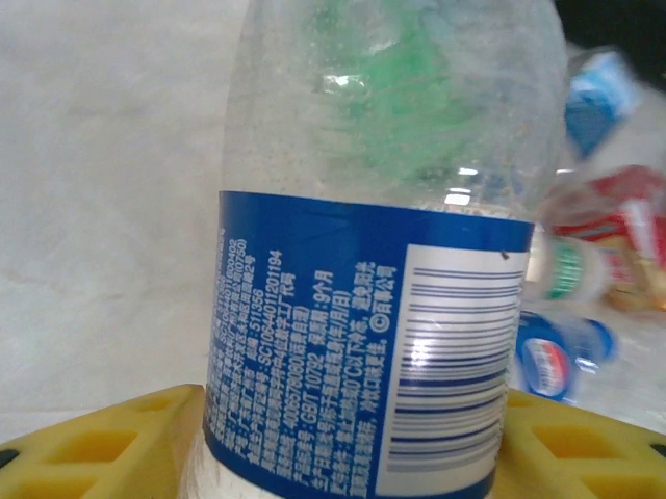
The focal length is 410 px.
Where along the depth axis is the blue label at (353, 343), counting from the camera? Answer: 51 mm
At what distance from the camera does the surface at (52, 71) appear? Answer: 192 mm
How much more remote from the camera is the surface at (55, 402) than the surface at (41, 437)? Answer: 104 mm
please estimate depth for the surface at (641, 362) Answer: 302 mm
what is distance of the surface at (438, 393) to the camera Answer: 52 mm
How far off is the surface at (215, 121) from whoever took this picture? Answer: 216 mm
